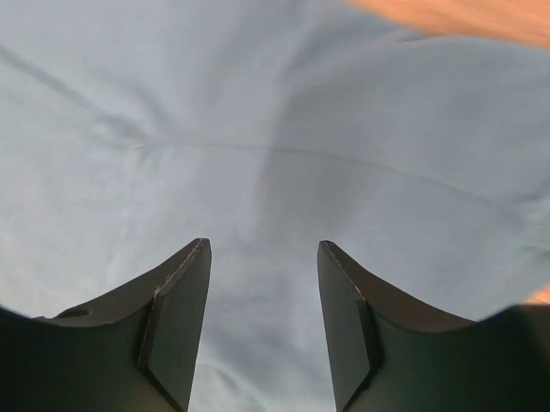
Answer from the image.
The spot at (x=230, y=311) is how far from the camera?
I'd say 24.0 centimetres.
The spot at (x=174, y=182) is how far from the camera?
I'd say 22.9 centimetres.
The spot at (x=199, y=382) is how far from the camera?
I'd say 25.6 centimetres.
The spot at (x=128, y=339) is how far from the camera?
I'd say 6.5 centimetres.
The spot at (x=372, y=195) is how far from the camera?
I'd say 21.0 centimetres.
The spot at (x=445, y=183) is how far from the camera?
I'd say 20.2 centimetres.
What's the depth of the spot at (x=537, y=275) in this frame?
The camera is 20.4 centimetres from the spot at (x=537, y=275).
